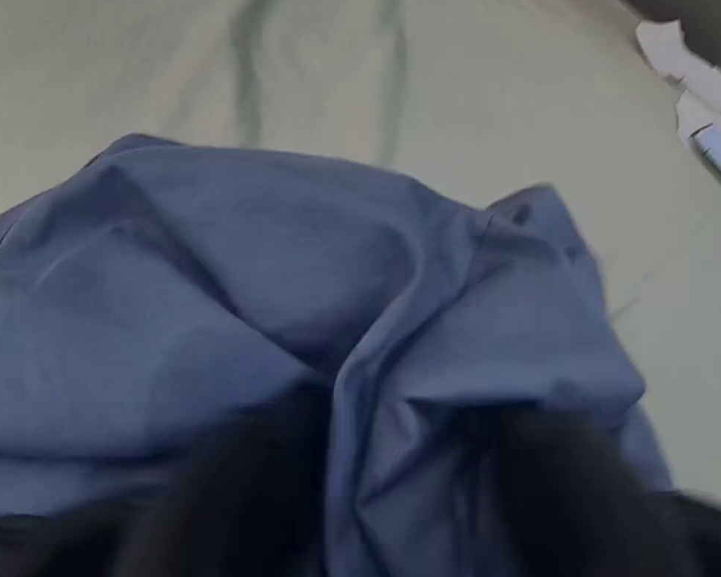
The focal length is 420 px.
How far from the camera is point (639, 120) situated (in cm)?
22.6

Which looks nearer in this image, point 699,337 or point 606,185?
point 699,337

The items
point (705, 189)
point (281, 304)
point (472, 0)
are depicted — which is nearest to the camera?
point (281, 304)

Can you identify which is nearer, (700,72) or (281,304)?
(281,304)

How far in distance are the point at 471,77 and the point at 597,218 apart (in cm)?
10.3

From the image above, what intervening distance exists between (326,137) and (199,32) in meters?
0.101

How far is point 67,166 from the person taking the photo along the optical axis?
0.407ft

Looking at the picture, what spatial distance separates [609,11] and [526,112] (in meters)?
0.362

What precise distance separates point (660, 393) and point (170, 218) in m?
0.176

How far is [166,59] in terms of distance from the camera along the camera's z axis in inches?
6.38

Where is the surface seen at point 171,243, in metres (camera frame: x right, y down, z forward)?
(-0.056, -0.011, 0.116)

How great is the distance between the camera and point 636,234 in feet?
0.547

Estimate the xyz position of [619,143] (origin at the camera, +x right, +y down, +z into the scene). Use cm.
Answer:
(15.2, -8.1, 20.4)

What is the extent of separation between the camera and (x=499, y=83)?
205 millimetres

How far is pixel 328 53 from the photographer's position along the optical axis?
0.186m

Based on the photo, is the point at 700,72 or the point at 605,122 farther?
the point at 700,72

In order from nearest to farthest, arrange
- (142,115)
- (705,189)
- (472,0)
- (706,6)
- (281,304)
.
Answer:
(281,304), (142,115), (705,189), (472,0), (706,6)

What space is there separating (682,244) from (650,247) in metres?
0.030

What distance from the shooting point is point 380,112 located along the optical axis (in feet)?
0.554

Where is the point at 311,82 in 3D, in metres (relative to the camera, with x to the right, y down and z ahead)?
(-0.024, -0.091, 0.171)

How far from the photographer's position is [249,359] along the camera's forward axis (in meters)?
0.103

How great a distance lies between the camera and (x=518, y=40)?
0.245 meters

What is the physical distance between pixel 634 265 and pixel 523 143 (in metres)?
0.078
